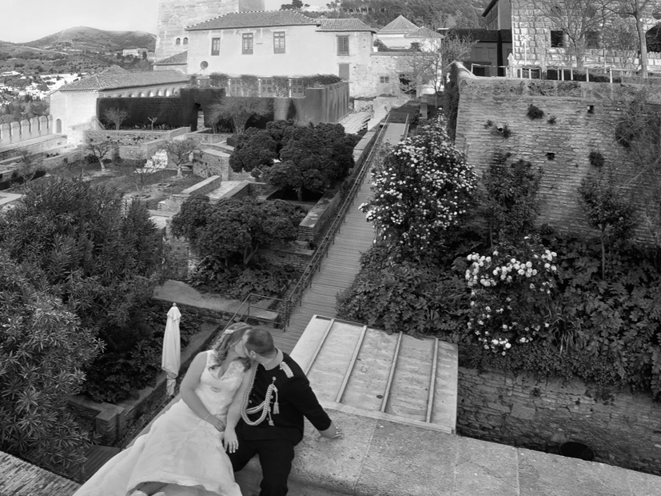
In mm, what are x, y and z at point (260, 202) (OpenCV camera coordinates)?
(-1611, -1061, 13913)

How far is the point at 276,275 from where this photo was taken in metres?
13.1

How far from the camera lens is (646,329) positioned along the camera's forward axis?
30.8 ft

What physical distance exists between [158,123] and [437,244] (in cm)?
2126

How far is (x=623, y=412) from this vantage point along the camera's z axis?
934cm

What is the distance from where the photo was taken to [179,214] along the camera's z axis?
1326 centimetres

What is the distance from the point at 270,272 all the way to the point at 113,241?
4.15m

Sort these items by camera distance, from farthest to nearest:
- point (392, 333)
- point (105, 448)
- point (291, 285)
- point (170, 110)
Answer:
1. point (170, 110)
2. point (291, 285)
3. point (392, 333)
4. point (105, 448)

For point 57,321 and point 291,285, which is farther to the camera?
point 291,285

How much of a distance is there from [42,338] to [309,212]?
929cm

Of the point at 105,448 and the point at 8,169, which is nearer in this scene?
the point at 105,448

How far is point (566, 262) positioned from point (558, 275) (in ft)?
2.31

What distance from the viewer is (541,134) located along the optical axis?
11.4 meters

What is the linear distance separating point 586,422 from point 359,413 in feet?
21.3

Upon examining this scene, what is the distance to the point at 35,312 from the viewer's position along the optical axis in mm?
6070

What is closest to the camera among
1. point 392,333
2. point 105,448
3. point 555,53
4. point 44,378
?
point 44,378

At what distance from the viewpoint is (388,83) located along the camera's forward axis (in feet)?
115

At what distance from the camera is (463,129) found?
1193cm

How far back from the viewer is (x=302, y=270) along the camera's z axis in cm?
1319

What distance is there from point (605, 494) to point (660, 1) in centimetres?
1812

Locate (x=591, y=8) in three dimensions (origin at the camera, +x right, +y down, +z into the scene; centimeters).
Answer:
(735, -676, 1715)

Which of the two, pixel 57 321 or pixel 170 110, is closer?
pixel 57 321

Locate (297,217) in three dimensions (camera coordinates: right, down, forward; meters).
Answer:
(-0.78, -0.73, 14.28)
